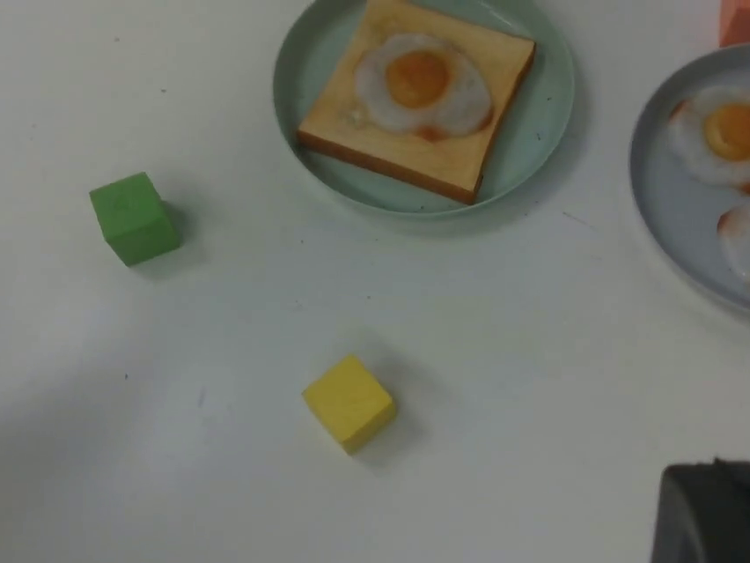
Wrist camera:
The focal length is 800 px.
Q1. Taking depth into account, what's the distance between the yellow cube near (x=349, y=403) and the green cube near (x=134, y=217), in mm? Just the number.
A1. 169

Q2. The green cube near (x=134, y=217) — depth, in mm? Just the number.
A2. 467

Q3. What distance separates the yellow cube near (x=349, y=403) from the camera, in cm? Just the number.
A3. 42.9

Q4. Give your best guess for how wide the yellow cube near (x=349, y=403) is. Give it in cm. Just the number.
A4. 3.9

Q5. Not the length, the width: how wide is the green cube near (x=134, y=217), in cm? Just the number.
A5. 4.0

